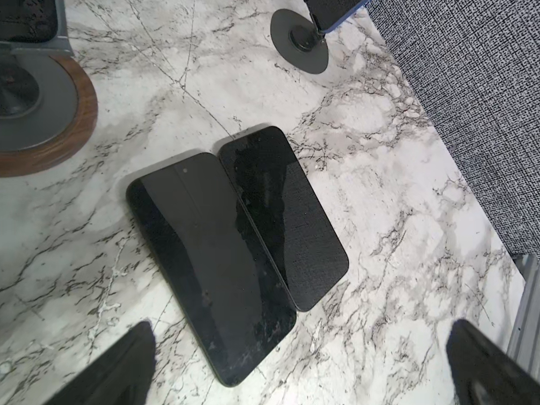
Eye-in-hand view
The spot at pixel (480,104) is 45 mm above the tabletop.
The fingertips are 138 mm off the tabletop.
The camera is 229 mm above the tabletop.
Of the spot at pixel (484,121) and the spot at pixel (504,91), the spot at pixel (484,121) is lower.
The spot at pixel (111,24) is 0 mm above the tabletop.
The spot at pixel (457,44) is 61 mm above the tabletop.
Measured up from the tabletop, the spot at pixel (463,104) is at 24 mm.
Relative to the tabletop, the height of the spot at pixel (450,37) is 57 mm.
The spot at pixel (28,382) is 0 mm above the tabletop.
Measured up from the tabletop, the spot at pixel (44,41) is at 67 mm.
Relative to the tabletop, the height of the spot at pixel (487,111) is 48 mm.
